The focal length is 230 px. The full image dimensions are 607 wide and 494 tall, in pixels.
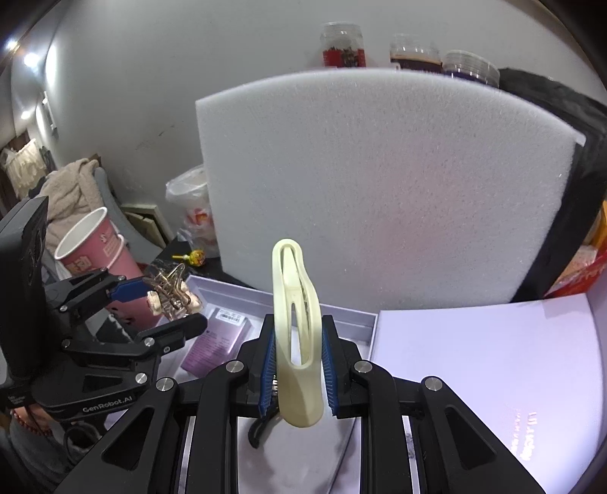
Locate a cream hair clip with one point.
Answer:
[297, 334]

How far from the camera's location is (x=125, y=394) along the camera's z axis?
0.082 meters

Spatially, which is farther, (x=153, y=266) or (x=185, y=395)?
(x=153, y=266)

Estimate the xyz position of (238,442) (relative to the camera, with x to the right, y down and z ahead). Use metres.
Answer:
(-0.059, 0.178, 0.171)

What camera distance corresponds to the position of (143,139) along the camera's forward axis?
54.9cm

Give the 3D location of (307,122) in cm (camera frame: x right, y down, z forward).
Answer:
(0.6, -9.8, 14.7)

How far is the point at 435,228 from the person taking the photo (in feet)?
0.461

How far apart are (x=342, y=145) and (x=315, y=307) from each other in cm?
10.8

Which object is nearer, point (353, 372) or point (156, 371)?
point (353, 372)

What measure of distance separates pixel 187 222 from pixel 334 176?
0.829ft

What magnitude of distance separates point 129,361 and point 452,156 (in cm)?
22.7

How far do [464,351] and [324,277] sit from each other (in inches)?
5.74

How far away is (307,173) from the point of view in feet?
0.571

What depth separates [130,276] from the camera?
0.221m

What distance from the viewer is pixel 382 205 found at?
15.4cm

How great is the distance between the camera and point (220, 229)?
0.289 metres

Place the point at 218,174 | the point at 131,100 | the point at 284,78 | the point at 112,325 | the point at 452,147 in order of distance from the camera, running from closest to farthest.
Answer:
the point at 452,147 → the point at 284,78 → the point at 218,174 → the point at 112,325 → the point at 131,100

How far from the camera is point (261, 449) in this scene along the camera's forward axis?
0.165 metres
